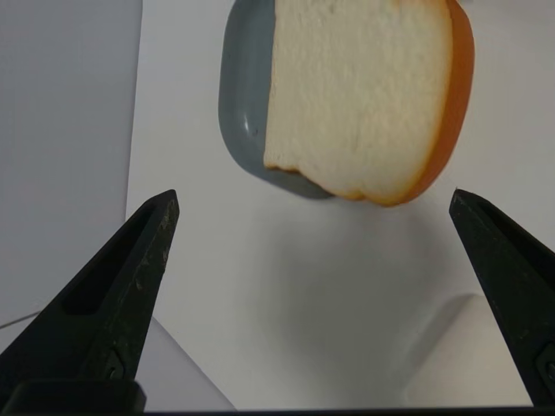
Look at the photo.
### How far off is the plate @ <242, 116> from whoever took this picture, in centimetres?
28.9 centimeters.

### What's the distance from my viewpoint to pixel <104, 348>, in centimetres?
7.2 centimeters.

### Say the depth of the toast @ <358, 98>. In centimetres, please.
18.6 centimeters.

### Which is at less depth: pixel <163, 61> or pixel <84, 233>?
Pixel <163, 61>.

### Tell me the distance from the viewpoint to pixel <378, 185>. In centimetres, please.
18.1 centimeters.

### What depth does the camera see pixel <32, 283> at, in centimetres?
43.8 centimeters.

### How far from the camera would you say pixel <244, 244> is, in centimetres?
34.5 centimeters.

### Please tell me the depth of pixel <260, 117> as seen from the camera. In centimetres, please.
28.7 centimeters.

